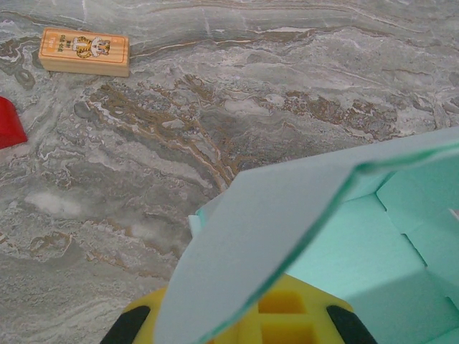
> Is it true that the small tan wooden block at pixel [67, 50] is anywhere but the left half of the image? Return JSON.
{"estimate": "no"}
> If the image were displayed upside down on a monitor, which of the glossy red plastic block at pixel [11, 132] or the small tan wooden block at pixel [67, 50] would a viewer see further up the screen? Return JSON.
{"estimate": "the glossy red plastic block"}
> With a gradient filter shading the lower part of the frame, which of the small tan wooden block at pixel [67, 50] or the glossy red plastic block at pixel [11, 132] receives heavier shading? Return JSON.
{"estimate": "the glossy red plastic block"}
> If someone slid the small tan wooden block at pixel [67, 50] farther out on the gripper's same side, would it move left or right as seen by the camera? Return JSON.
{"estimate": "left"}
